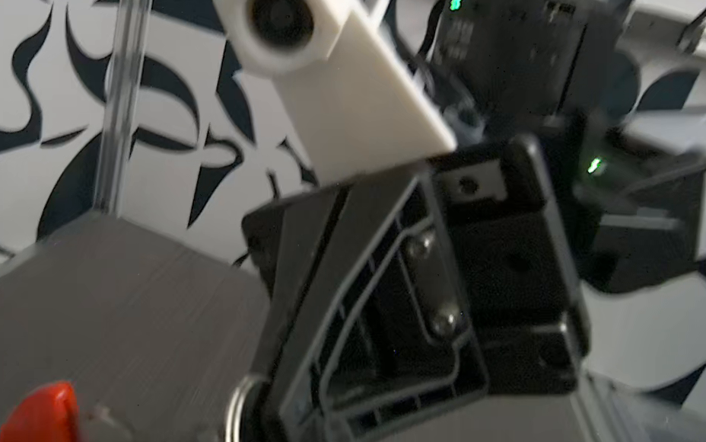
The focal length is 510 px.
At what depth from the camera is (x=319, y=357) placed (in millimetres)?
117

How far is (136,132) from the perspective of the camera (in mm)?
780

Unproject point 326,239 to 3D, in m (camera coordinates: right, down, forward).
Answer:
(-0.008, 0.004, 0.147)

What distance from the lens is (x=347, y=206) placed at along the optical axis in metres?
0.15

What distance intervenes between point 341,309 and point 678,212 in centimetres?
20.3

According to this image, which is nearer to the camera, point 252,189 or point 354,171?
point 354,171

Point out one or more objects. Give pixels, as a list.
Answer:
- split ring [233,428]

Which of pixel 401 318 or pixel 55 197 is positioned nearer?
pixel 401 318

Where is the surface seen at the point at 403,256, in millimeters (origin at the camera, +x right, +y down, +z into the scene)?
(13, 9, 149)

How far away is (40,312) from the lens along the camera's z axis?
53.9 centimetres

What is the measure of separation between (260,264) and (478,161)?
0.08 m

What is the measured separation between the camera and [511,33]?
0.21 m

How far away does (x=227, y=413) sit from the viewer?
104 millimetres

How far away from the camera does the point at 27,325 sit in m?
0.52

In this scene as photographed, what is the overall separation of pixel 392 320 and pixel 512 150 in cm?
5.7

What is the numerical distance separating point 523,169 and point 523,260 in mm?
24

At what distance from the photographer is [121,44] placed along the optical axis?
711 millimetres

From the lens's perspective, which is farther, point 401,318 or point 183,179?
point 183,179
